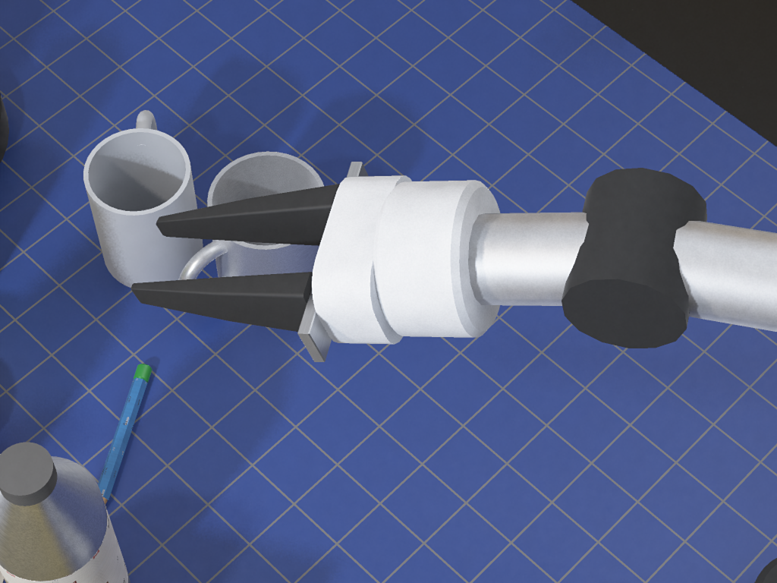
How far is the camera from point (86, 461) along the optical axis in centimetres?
103.6

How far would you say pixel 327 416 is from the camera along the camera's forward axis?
1.05m

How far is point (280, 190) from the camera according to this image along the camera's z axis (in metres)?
1.10

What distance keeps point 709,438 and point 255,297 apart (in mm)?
404

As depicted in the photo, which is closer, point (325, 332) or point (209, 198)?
point (325, 332)

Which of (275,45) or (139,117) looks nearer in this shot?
(139,117)

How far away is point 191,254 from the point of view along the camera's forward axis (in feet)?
3.59

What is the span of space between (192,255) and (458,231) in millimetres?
411

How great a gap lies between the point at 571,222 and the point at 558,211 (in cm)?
42.4

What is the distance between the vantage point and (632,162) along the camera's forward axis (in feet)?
3.81

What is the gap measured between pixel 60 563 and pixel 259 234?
0.21 metres

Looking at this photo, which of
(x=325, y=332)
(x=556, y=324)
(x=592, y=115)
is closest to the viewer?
(x=325, y=332)

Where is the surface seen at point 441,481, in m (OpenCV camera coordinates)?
(0.033, 0.119, 1.031)

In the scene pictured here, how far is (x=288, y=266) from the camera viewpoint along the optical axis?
1.05 metres

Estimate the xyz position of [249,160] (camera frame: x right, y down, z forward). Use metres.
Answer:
(-0.090, -0.084, 1.065)

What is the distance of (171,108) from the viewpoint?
1182 mm

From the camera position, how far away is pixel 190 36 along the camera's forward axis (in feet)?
3.99
